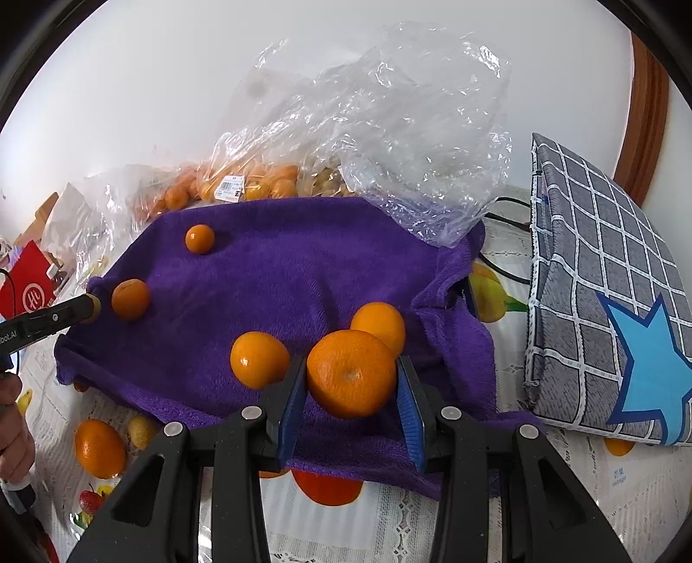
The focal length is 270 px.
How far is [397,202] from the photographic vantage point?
21.5cm

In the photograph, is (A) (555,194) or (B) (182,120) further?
(B) (182,120)

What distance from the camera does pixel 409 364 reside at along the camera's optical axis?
4.15 inches

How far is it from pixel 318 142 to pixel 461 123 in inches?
7.34

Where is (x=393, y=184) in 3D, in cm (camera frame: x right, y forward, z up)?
(3.9, 22.5, 9.9)

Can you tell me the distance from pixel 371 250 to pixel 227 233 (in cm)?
15.4

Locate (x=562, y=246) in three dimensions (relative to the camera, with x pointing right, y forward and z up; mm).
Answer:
(169, 162, 39)

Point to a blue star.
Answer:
(652,368)

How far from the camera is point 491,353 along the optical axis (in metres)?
0.118

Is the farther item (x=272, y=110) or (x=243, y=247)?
(x=272, y=110)

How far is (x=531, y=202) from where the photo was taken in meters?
0.212

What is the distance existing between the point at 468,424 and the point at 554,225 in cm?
19.5

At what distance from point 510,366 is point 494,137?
173 mm

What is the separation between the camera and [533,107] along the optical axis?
0.248 metres

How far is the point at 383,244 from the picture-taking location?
224 millimetres

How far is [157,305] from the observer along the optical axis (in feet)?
0.656

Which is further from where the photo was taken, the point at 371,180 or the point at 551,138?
the point at 551,138

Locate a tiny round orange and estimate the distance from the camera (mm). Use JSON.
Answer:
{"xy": [200, 237], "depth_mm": 233}

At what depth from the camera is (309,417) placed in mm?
132

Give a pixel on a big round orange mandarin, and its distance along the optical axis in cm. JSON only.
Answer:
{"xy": [351, 372], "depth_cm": 10.2}
